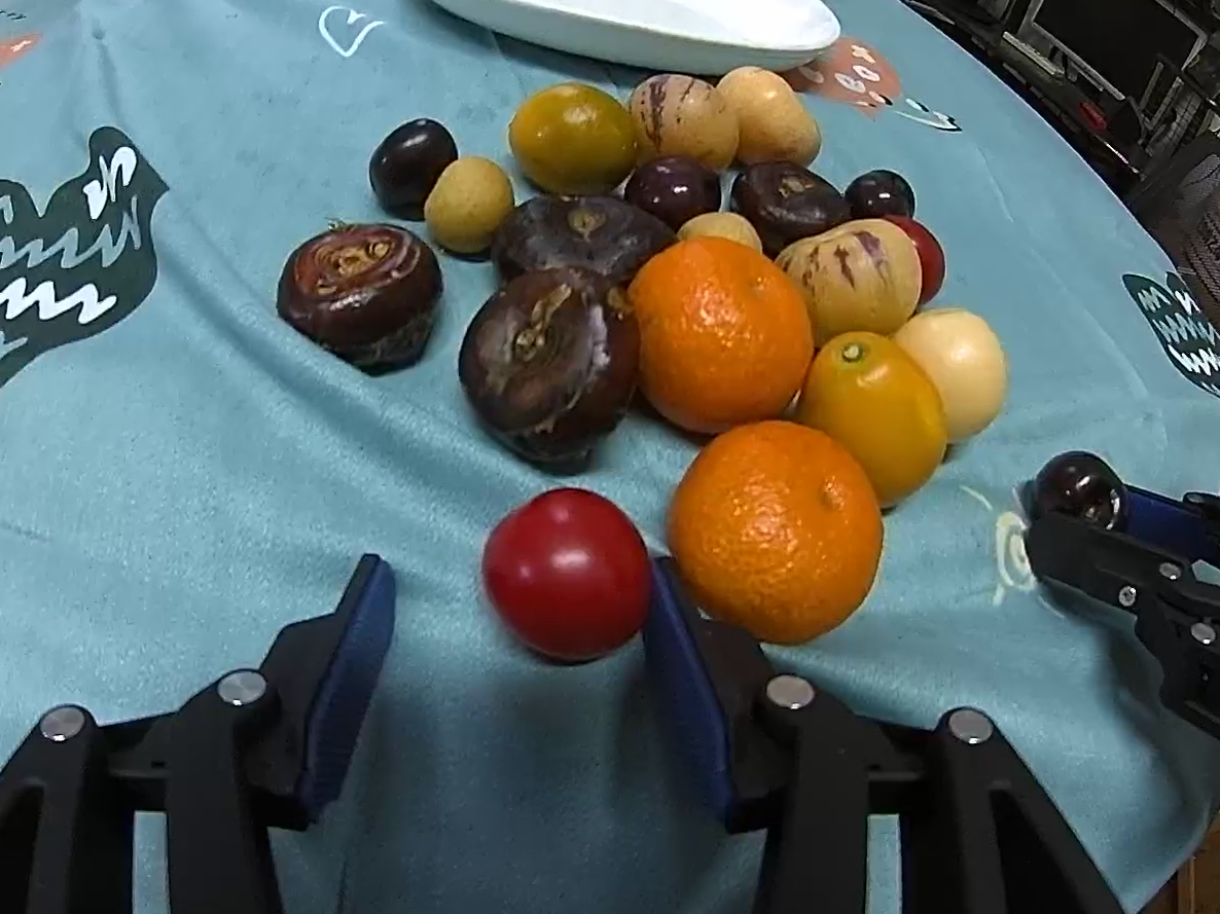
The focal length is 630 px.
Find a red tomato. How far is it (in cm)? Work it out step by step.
Pixel: (567, 572)
Edges: (525, 503), (615, 650)
Apparent span = √((615 - 525)² + (650 - 503)²) = 172 px
True span ≈ 3.0 cm
Depth = focal length × true span / apparent span = 630 × 3.0 / 172 = 11.0 cm
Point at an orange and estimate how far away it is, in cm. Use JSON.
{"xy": [776, 527], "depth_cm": 10.3}
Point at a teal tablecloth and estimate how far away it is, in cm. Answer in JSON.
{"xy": [157, 475], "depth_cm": 12.9}
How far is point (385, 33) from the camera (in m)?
0.261
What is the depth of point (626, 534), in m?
0.106
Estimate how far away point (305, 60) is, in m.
0.247
